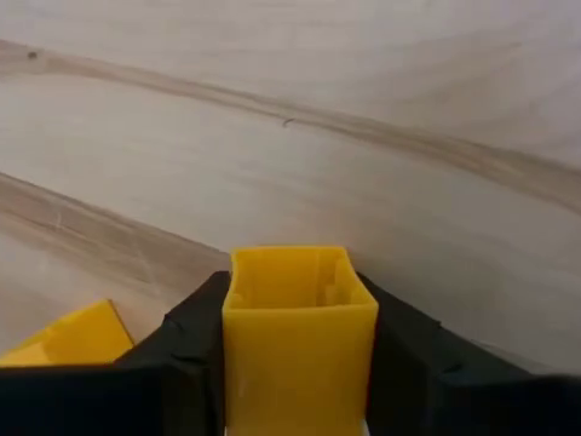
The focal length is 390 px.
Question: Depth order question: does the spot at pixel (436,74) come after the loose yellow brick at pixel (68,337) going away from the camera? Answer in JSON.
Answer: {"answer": false}

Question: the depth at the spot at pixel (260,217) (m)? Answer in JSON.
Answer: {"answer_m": 0.099}

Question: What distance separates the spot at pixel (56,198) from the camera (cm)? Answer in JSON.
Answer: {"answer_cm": 11.2}

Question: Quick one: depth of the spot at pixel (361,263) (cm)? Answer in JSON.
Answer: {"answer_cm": 9.6}

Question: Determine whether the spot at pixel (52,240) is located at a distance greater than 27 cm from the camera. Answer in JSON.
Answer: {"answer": false}

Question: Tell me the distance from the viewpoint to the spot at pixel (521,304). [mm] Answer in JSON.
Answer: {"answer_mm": 90}

